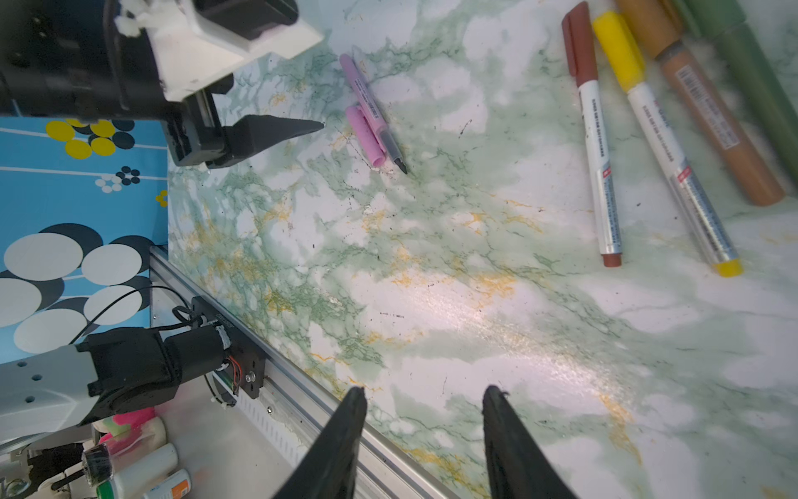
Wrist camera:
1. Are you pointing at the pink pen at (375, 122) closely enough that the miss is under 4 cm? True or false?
False.
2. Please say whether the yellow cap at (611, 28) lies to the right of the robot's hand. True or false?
True.
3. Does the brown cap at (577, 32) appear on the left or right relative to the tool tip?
Right.
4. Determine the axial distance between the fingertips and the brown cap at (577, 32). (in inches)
5.0 in.
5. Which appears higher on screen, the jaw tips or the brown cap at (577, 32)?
The brown cap at (577, 32).
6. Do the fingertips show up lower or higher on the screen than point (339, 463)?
Higher.
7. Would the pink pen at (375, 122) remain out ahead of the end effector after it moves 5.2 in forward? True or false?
True.
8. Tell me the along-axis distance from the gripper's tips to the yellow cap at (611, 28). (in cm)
12.0 cm.
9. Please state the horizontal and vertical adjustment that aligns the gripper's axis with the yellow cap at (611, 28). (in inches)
Right: 4.1 in, up: 4.6 in.
